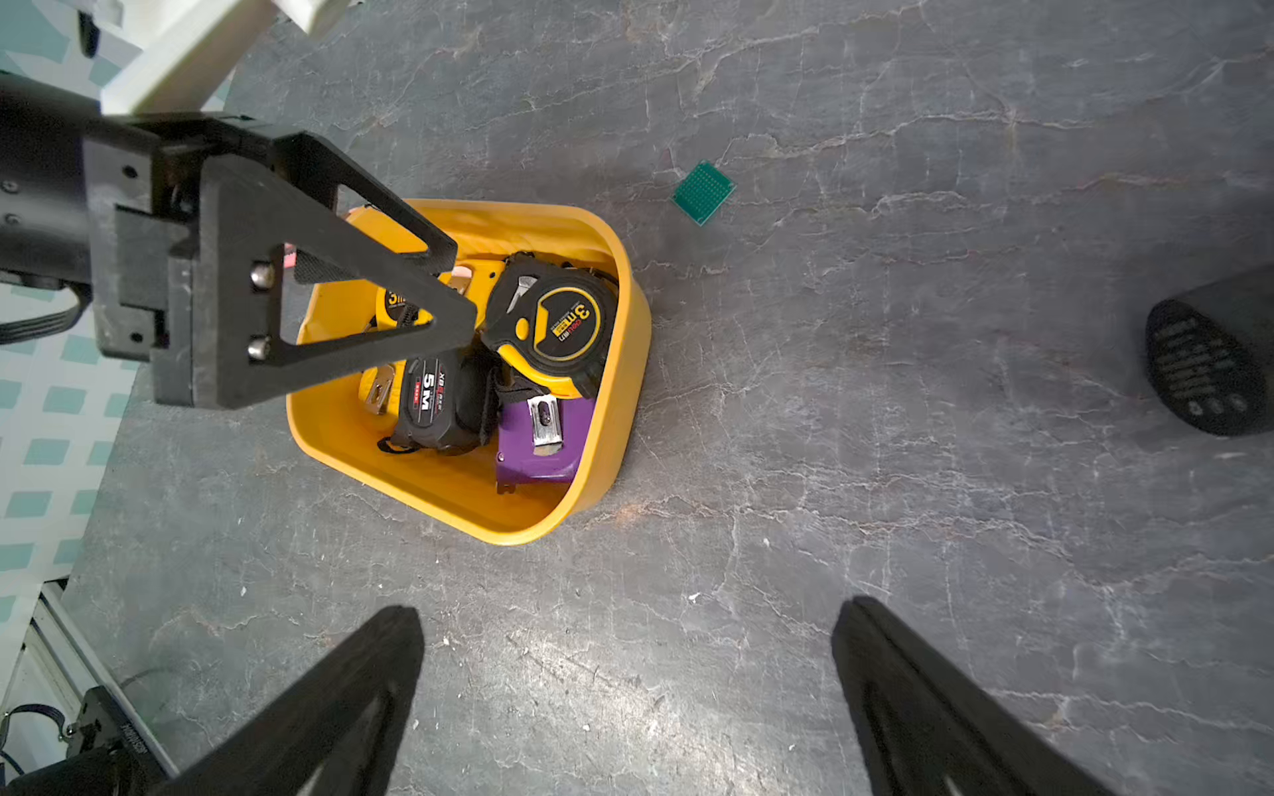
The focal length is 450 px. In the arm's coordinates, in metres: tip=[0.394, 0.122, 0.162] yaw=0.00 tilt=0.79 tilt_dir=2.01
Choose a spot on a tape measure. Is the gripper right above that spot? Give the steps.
Tape measure: pixel (551, 305)
Spot straight below the gripper: (744, 559)
Offset right in the image ≈ -0.090 m
Offset up in the image ≈ 0.124 m
Image right, in the arm's axes = (cos(yaw), sin(yaw)) = (cos(0.00), sin(0.00)) = (1.000, 0.000)
Image up, in the arm's axes = (-sin(yaw), cos(yaw)) = (0.000, 1.000)
Move = offset right × image right + offset up × image up = -0.090 × (1.000, 0.000) + 0.124 × (0.000, 1.000) = (-0.090, 0.124) m
New position = tip + move = (0.394, 0.122) + (-0.090, 0.124) = (0.304, 0.246) m
Length of the move = √((-0.090)² + 0.124²) = 0.153 m
Lined up (within 0.02 m)? 0.153 ≥ 0.02, so no
